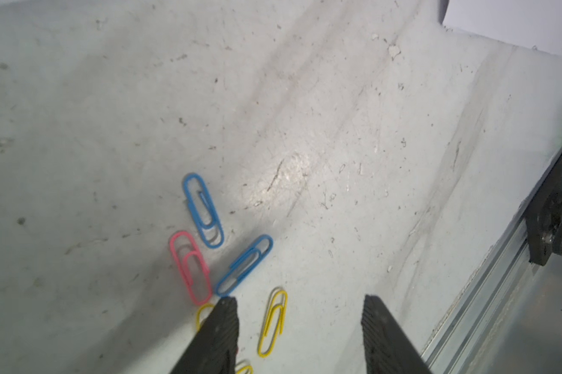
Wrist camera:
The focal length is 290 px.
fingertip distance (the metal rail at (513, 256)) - 283 mm
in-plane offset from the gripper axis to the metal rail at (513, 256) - right: 211 mm / down: 126 mm
